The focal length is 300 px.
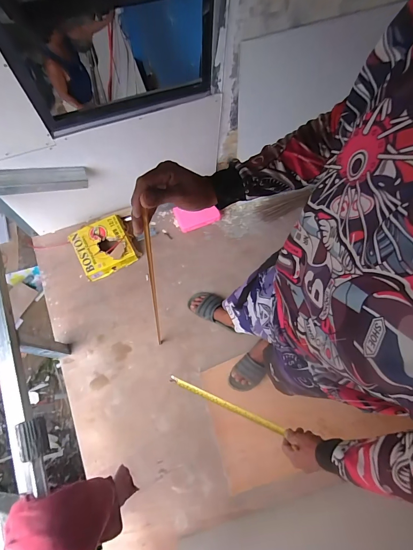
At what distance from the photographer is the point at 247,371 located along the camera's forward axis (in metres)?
1.325

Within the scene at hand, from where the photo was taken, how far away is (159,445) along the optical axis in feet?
4.184

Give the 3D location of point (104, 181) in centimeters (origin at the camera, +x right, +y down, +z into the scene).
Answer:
(-45.7, -41.9, 135.9)

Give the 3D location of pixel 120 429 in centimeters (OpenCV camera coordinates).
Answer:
(-36.4, 65.4, 129.1)

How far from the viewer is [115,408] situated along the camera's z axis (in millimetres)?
1306

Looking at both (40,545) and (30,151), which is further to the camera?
(30,151)

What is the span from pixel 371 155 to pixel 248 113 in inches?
53.73

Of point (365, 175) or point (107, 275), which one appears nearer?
point (365, 175)

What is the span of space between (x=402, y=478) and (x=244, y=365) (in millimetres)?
929

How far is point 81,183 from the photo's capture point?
4.045 ft

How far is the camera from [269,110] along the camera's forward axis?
151.6 cm

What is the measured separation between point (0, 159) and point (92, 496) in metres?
1.079

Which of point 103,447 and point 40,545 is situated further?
point 103,447

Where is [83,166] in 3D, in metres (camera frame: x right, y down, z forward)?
(-0.504, -0.443, 1.246)

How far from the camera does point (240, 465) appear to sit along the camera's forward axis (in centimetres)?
123.4

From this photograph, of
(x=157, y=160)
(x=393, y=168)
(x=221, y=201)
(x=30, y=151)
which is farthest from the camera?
(x=157, y=160)

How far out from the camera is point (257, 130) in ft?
5.162

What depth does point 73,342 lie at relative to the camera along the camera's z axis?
4.542 ft

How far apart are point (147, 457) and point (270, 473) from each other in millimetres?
504

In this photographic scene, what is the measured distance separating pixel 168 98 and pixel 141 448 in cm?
141.4

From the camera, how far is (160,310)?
1452 millimetres

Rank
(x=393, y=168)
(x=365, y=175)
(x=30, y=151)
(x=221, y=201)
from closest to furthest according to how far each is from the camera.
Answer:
(x=393, y=168) < (x=365, y=175) < (x=221, y=201) < (x=30, y=151)

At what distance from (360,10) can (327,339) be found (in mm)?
1558
